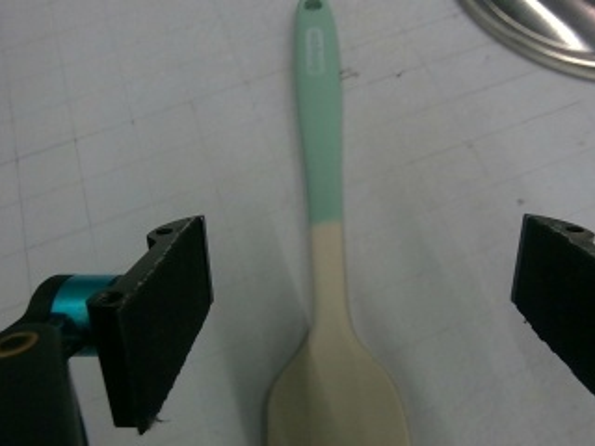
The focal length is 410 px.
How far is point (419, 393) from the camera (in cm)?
12.5
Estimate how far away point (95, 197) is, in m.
0.153
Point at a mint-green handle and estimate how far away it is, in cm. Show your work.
Location: (318, 84)
Edges: (299, 112), (341, 110)
Apparent span = sqrt((341 - 299)^2 + (112 - 110)^2) = 42 px
Real span: about 1.7 cm
Depth = focal length * real span / apparent span = 410 * 1.7 / 42 = 16.6 cm
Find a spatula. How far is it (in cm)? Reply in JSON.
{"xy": [335, 404], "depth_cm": 12.3}
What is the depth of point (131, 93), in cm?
16.9
